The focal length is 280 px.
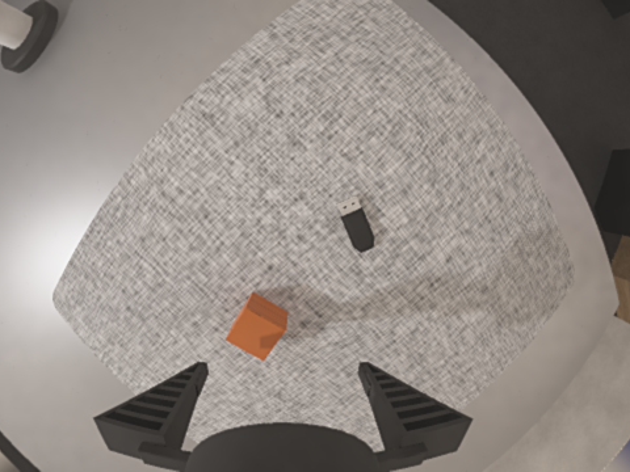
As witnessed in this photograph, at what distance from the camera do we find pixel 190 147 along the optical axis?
177mm

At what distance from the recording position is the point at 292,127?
18.0 cm

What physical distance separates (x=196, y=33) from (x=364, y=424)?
368 millimetres

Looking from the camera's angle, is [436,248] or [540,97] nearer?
[436,248]

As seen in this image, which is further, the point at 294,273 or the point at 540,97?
the point at 540,97

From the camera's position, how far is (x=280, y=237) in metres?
0.191

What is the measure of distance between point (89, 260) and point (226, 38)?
0.213 meters

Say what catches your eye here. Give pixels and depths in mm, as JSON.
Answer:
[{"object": "cube", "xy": [257, 327], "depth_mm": 169}, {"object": "plug", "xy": [356, 224], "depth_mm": 184}]

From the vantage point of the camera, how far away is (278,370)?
20.7cm

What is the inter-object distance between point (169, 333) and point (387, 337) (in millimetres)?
176

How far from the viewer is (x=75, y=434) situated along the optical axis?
0.710ft

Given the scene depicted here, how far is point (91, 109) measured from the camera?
164mm

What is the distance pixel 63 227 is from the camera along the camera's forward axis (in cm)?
17.7

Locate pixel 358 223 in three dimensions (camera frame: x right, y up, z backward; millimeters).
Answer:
(29, 8, -184)

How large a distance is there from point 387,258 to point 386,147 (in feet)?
0.259

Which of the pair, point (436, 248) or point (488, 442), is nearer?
point (436, 248)

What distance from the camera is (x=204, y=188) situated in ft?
0.597

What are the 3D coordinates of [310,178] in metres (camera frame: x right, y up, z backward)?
(-0.003, 0.038, -0.186)
